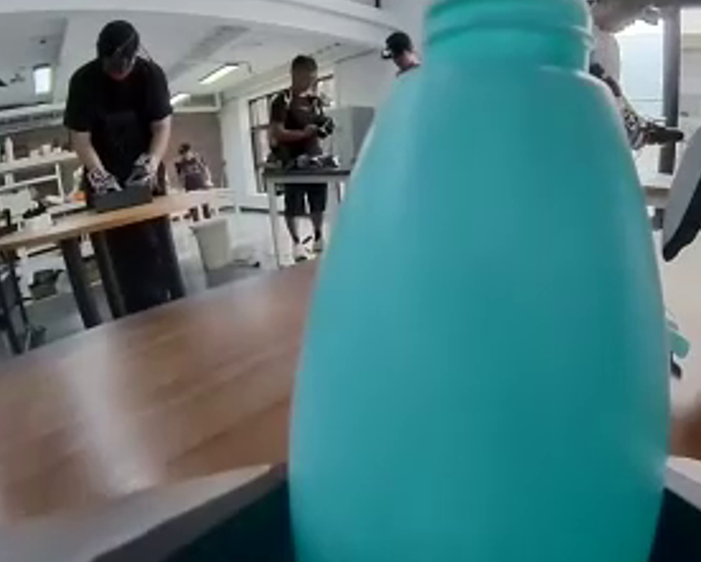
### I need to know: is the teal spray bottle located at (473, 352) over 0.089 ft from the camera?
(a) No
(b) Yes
b

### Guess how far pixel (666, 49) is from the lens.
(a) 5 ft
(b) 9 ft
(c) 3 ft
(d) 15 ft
b

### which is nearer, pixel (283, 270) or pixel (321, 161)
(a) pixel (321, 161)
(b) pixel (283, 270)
b

